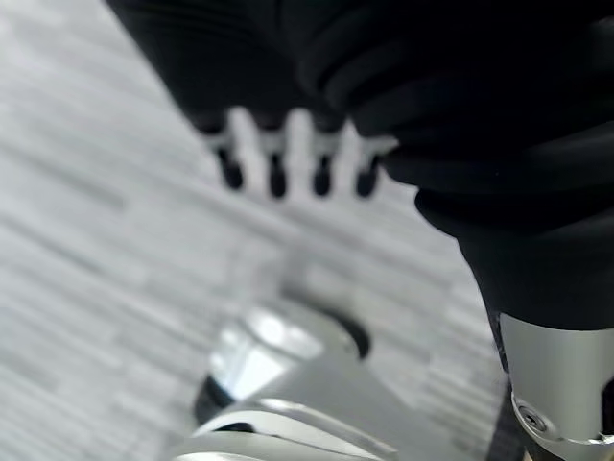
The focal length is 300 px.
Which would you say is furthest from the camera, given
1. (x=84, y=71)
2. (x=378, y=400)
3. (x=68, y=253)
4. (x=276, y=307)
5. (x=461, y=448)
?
(x=84, y=71)

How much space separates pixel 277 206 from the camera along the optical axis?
56.0 cm

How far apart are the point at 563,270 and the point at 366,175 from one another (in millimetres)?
112

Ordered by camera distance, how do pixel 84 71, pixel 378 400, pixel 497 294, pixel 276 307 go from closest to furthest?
pixel 497 294 → pixel 378 400 → pixel 276 307 → pixel 84 71

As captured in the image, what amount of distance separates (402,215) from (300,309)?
348mm

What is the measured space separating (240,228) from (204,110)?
18.04 inches

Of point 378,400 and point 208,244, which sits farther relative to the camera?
point 208,244

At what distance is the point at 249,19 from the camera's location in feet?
0.237

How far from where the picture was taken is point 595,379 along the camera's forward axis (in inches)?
4.84

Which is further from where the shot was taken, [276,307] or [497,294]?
[276,307]

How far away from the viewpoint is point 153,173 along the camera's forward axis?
0.572 m

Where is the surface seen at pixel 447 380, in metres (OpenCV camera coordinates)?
(0.223, 0.221, 0.503)

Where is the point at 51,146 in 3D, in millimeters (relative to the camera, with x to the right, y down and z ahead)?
(-513, -199, 588)

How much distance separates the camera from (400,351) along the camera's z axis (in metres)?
0.511

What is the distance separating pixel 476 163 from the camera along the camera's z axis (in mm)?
88

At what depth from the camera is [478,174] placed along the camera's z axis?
0.089 metres

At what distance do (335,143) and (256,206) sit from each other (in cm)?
43.4

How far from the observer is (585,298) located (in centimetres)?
10.4

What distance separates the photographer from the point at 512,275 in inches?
4.36

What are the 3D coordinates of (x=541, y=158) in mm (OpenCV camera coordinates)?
(60, -23, 79)

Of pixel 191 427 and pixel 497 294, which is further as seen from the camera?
pixel 191 427

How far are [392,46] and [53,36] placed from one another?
3.008 ft

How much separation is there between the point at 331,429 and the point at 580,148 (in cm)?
11.3
